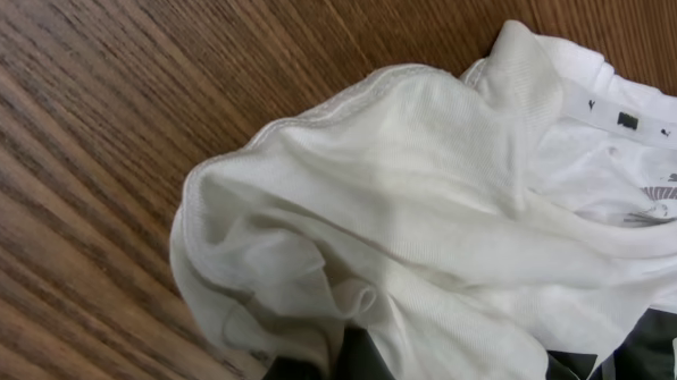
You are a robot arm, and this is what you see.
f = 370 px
Which is the more faraway one, the spot at 443,82 or the spot at 663,267?
=> spot at 663,267
What's the z-distance of the shirt @ 424,191 from the camera, in inches? Leave out the unit.
=> 4.4
When you look at this picture and think about how far things are from the camera, which would you say is nearer, the spot at 608,86 or the spot at 499,23?
=> spot at 499,23
The spot at 120,169 — depth, in inches? Leave out the unit.
=> 3.3
How far is the spot at 449,288 located from the shirt @ 424,191, in inches? Leave out the unit.
=> 1.4
Is the spot at 449,288 less than 2 inches out from the lens? Return a boolean.
=> false
Depth estimate for the spot at 290,141, please. I need it in inches. Leave out the unit.
=> 3.7
